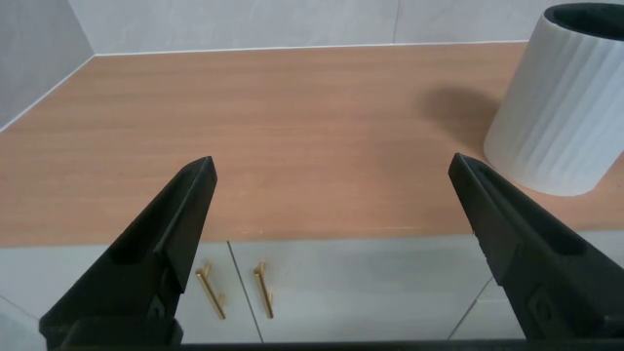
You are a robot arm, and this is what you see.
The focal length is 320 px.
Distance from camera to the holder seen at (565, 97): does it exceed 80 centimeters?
no
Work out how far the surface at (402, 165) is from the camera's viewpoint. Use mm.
Maybe 472 millimeters.
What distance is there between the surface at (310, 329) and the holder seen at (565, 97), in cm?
The distance is about 55.7 centimeters.
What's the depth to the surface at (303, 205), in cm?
Depth: 40.8 centimeters.
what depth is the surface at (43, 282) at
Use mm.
Estimated at 440 millimeters.
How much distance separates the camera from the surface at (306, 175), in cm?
It's 45.3 centimeters away.
